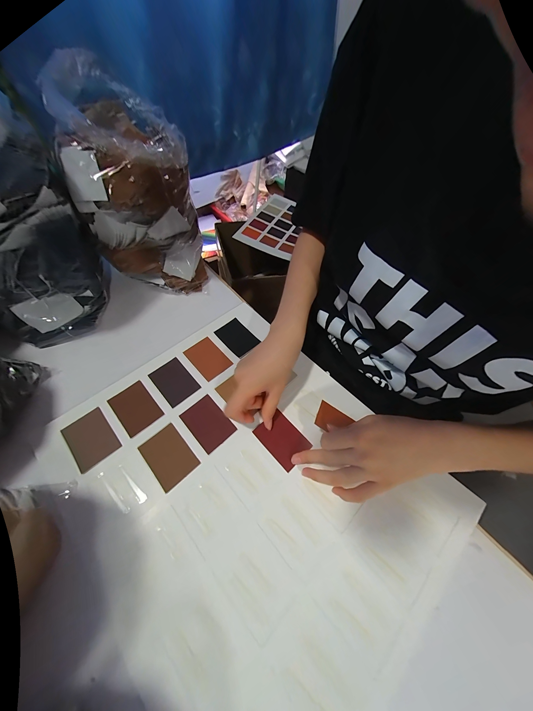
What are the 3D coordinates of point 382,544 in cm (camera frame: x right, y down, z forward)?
(12.6, 20.6, 25.7)

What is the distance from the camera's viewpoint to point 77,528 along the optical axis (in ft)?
0.823

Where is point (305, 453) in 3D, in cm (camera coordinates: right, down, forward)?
(4.8, 12.0, 29.1)

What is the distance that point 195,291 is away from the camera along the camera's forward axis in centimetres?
44.5

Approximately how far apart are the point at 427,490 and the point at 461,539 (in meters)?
0.051

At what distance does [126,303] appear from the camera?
417 millimetres

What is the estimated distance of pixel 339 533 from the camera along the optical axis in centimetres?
26.2

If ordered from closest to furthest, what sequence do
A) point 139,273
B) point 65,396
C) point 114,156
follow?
point 114,156
point 65,396
point 139,273

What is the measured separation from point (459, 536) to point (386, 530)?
75 mm

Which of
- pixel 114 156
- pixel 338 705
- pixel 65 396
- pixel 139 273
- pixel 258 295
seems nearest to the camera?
pixel 338 705

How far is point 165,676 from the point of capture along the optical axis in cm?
20.5

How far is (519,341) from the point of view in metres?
0.187

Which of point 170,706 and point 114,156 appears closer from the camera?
point 170,706

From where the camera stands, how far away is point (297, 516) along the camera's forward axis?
10.59 inches

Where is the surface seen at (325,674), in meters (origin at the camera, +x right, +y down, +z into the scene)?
(0.051, 0.276, 0.205)

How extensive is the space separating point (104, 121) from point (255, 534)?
59.6 cm

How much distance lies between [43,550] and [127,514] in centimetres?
7.3

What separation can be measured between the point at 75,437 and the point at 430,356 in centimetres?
42.9

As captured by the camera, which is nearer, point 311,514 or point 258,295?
point 311,514

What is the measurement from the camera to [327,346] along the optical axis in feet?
1.261

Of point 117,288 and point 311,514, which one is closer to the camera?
point 311,514

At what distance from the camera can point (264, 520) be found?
0.863 ft

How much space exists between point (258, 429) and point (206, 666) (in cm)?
21.0
